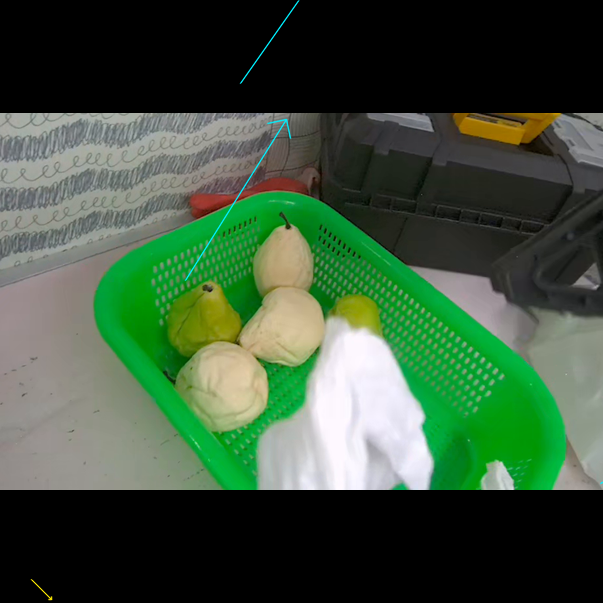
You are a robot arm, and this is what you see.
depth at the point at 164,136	513 mm
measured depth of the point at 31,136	427 mm
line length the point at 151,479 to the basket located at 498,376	319 mm
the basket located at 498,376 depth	418 mm
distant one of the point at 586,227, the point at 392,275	The point at 392,275
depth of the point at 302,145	673 mm
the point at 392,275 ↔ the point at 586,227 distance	290 mm
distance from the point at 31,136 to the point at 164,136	133 mm
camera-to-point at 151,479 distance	389 mm
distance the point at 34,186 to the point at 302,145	363 mm
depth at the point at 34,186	463 mm
